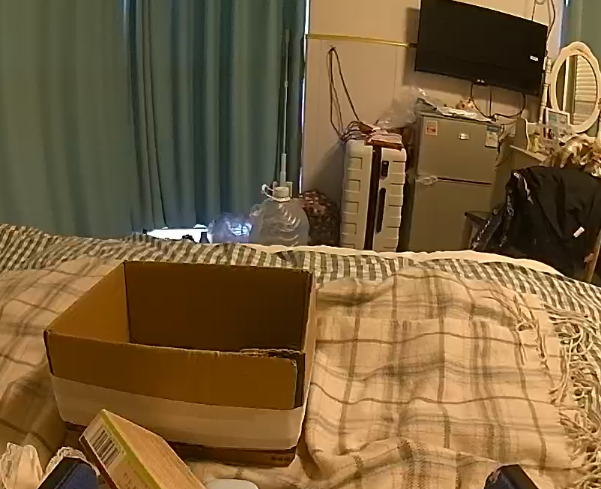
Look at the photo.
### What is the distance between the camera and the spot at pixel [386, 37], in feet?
Somewhere near 7.4 ft.

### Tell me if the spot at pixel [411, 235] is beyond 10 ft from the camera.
no

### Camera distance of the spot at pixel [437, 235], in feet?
Roughly 7.3 ft from the viewpoint.

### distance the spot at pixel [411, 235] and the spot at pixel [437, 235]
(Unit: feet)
I'd say 0.4 ft.

